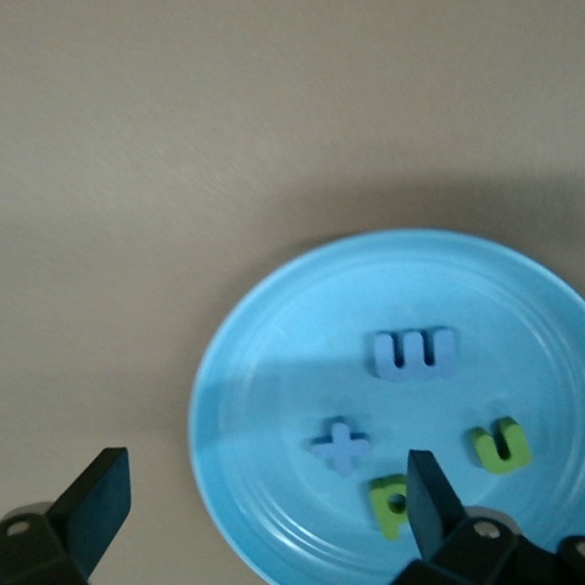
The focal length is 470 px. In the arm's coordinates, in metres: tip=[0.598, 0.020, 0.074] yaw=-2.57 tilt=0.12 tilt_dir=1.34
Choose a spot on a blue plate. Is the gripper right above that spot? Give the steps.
Blue plate: at (289, 368)
Spot straight below the gripper: (290, 395)
Error right in the image ≈ 0.001 m
Error up in the image ≈ 0.014 m
Image right, in the arm's axes = (cos(yaw), sin(yaw)) = (cos(-2.57), sin(-2.57)) = (-0.841, -0.541)
Image up, in the arm's axes = (-sin(yaw), cos(yaw)) = (0.541, -0.841)
Move = error right · image right + error up · image up = 0.001 · (-0.841, -0.541) + 0.014 · (0.541, -0.841) = (0.007, -0.012) m
Target = tip + move = (0.598, 0.020) + (0.007, -0.012) = (0.605, 0.008) m
Distance to move = √(0.007² + (-0.012)²) = 0.014 m
Lined up (within 0.02 m)? 0.014 < 0.02, so yes
